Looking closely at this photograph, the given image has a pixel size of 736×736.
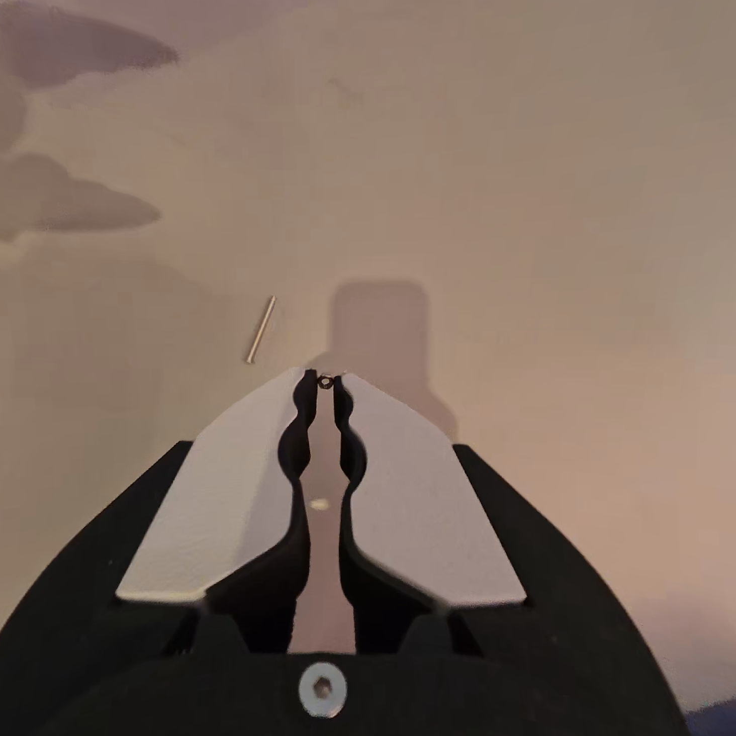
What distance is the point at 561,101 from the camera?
228mm

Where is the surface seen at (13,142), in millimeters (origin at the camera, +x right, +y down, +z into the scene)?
(-185, -116, 205)

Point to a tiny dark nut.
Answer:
(325, 382)

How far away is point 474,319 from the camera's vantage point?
0.690 ft

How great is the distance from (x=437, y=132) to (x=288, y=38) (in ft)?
0.297

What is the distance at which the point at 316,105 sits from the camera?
0.219 meters

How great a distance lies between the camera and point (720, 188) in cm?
22.7

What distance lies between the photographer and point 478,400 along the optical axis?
205 millimetres

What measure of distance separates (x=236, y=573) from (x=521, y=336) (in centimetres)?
18.4

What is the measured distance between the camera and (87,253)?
7.90 inches

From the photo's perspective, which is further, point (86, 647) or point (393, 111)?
point (393, 111)

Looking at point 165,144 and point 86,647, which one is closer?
point 86,647

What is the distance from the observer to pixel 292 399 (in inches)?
4.21

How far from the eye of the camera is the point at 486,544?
2.80 inches

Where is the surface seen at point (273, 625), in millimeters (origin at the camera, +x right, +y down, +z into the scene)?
(-46, 125, 181)

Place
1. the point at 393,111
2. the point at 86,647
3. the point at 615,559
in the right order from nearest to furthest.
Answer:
1. the point at 86,647
2. the point at 615,559
3. the point at 393,111

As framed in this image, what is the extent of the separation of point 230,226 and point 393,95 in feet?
0.346

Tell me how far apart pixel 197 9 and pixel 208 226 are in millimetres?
113
